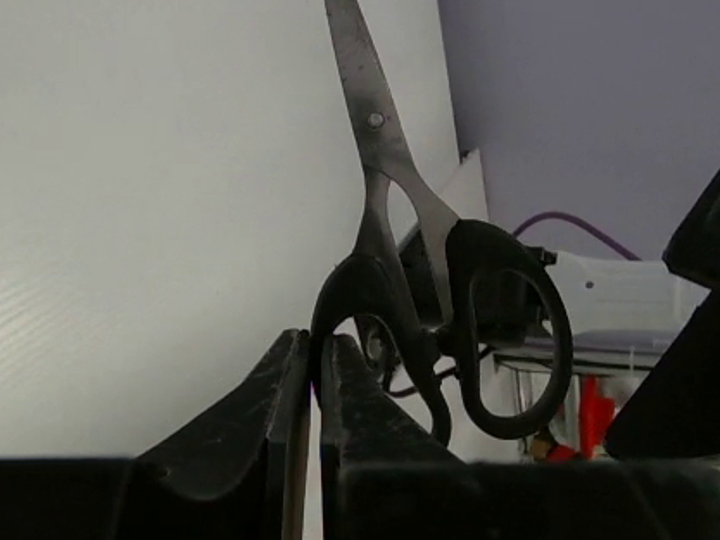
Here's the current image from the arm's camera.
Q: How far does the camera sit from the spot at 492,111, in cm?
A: Around 84.9 cm.
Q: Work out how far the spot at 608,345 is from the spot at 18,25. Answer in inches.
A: Around 29.5 in.
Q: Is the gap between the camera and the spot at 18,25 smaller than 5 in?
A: No.
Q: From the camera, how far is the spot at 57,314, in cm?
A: Around 30.5 cm.
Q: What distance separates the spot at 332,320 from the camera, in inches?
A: Around 5.8 in.
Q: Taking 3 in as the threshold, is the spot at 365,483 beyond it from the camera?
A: No.
